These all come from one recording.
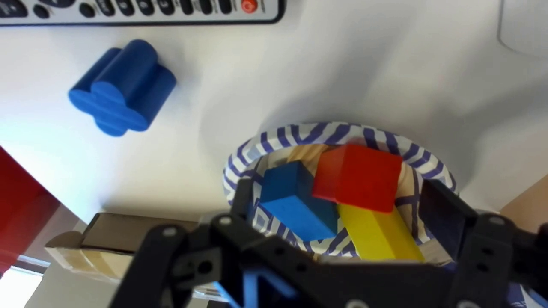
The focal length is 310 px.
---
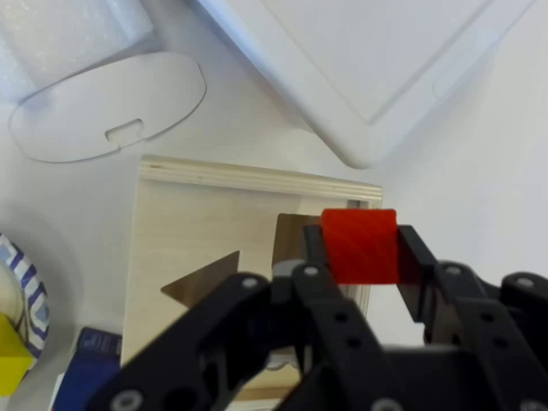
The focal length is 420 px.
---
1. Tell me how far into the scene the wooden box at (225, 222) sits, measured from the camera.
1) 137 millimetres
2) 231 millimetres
2
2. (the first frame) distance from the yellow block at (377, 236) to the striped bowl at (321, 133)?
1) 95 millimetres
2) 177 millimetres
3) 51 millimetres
1
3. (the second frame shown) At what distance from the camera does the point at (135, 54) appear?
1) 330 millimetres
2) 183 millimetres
1
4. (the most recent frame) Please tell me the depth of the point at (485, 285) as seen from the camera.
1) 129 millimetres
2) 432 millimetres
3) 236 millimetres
1
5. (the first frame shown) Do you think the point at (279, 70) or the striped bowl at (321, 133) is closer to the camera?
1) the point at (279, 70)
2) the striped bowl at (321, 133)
2
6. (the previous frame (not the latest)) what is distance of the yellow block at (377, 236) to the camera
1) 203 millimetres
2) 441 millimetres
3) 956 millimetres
1
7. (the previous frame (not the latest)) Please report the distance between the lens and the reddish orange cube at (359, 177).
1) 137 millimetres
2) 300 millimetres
1
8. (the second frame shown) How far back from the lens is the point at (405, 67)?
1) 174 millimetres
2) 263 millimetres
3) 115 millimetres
2
